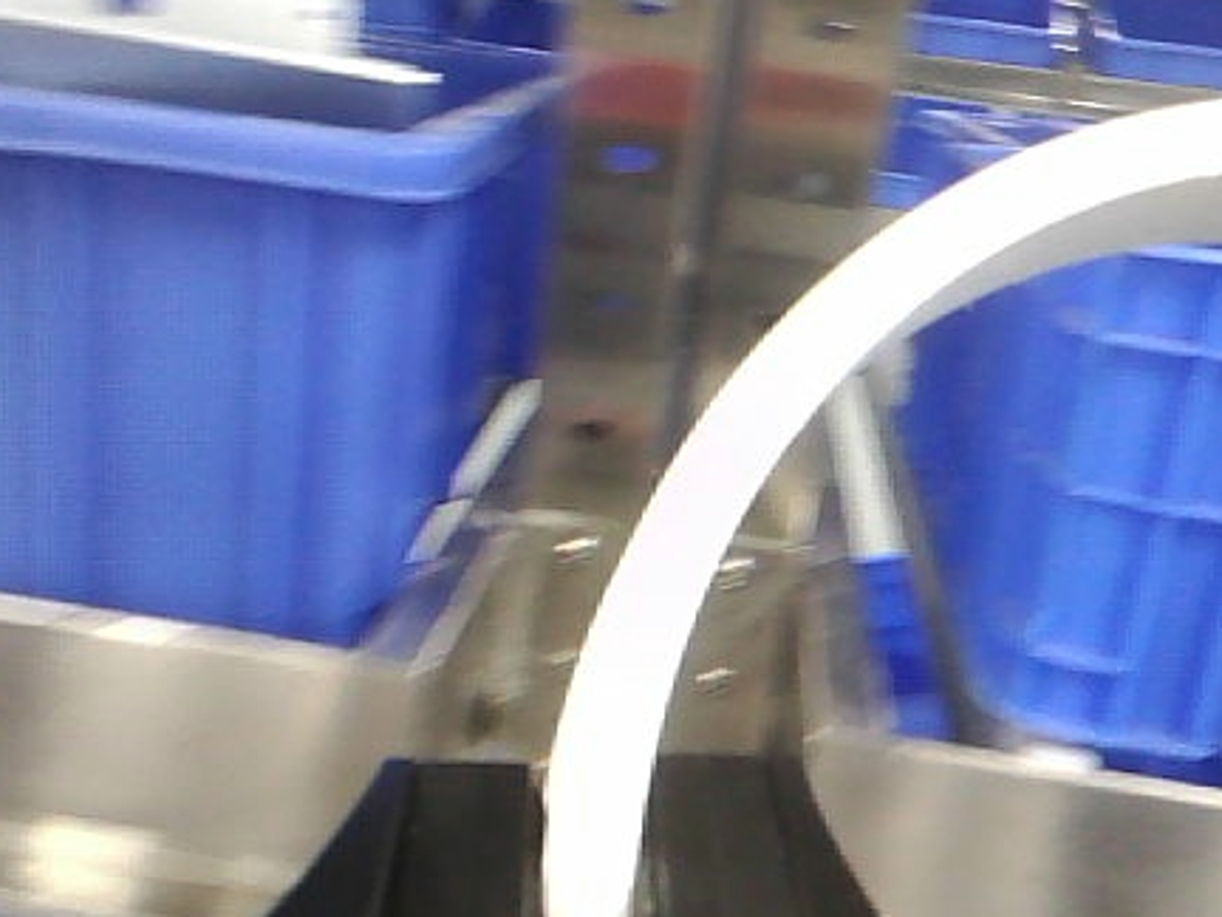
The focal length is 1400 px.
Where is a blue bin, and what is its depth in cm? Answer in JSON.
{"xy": [173, 360], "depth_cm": 41.7}
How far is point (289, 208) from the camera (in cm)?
39.7
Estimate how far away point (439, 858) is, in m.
0.099
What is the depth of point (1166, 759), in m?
0.452
